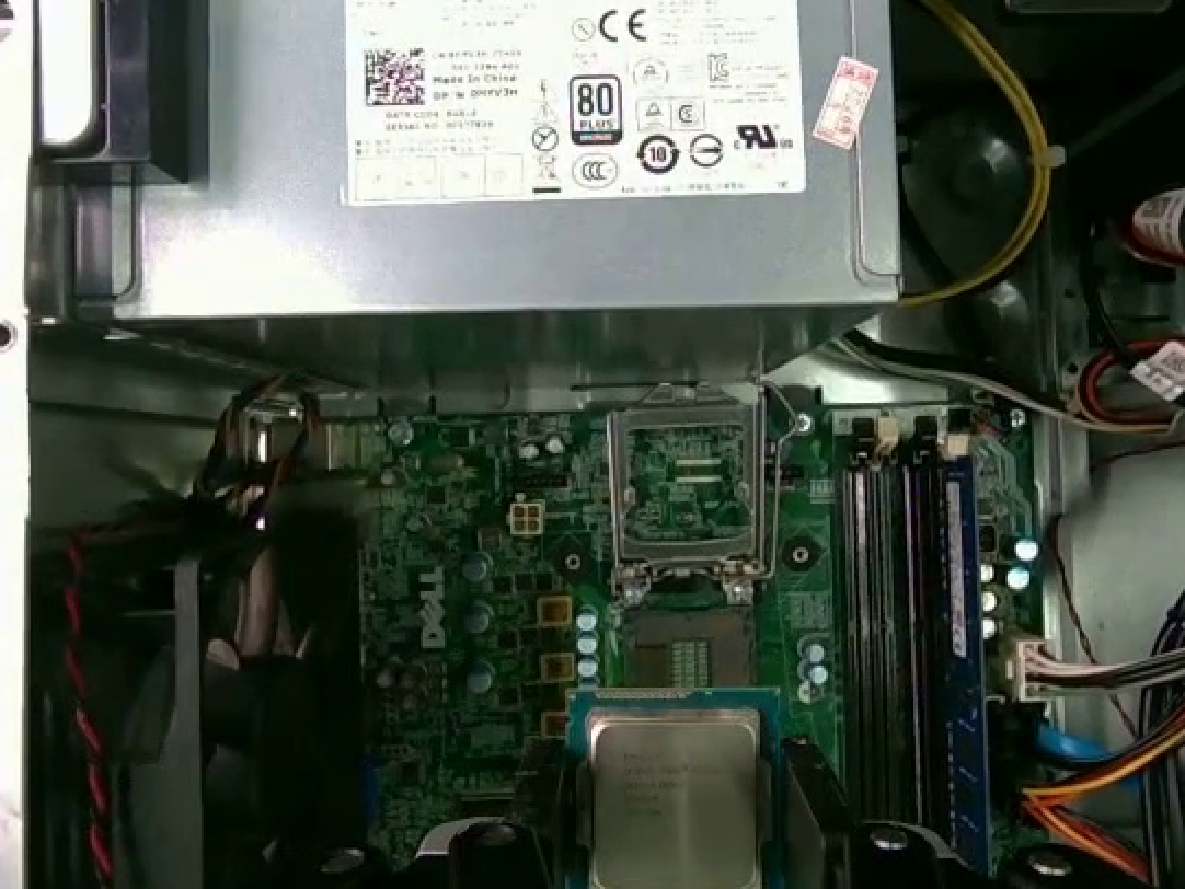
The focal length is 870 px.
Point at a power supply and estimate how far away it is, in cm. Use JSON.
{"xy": [476, 114], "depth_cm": 14.7}
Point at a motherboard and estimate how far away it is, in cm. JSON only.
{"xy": [476, 596], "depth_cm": 28.5}
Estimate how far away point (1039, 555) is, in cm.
29.0
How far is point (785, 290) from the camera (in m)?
0.15
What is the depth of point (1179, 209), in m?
0.23
